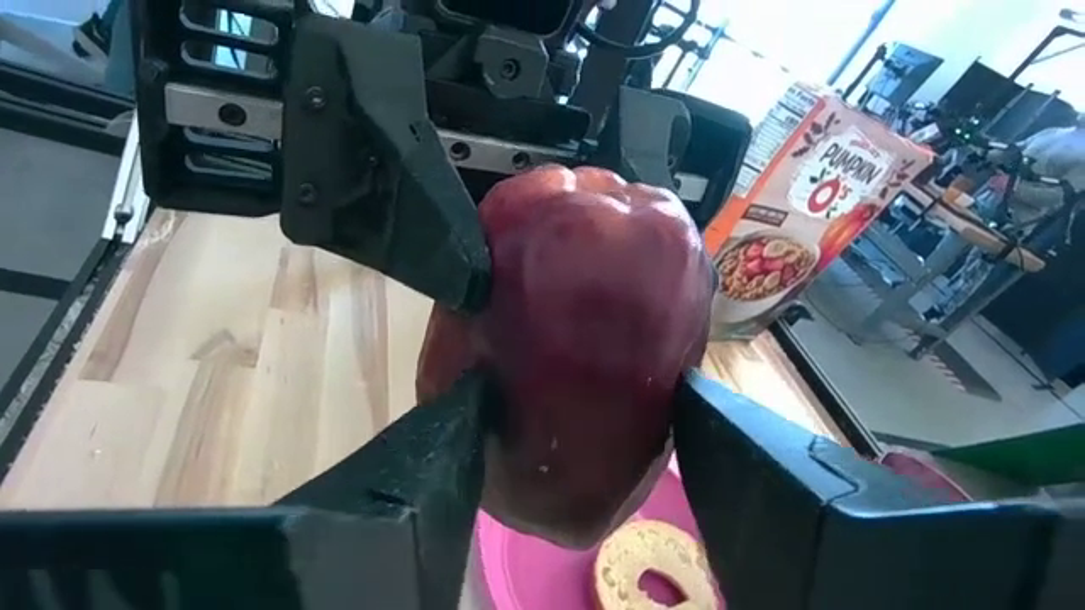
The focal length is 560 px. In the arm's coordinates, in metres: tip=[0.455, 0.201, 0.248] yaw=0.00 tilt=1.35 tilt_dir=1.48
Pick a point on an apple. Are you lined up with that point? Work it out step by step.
Apple: pixel (585, 346)
Going straight down, the gripper lands at: (596, 397)
Gap right in the picture ≈ -0.009 m
Gap up in the picture ≈ -0.004 m
Picture right, in the arm's axes = (cos(yaw), sin(yaw)) = (cos(0.00), sin(0.00)) = (1.000, 0.000)
Picture up, in the arm's axes = (-sin(yaw), cos(yaw)) = (0.000, 1.000)
Move = gap right × picture right + gap up × picture up = -0.009 × (1.000, 0.000) + (-0.004) × (0.000, 1.000) = (-0.009, -0.004) m
Target = tip + move = (0.455, 0.201) + (-0.009, -0.004) = (0.446, 0.197) m
Length of the move = √((-0.009)² + (-0.004)²) = 0.010 m
Lined up (within 0.02 m)? 0.010 < 0.02, so yes
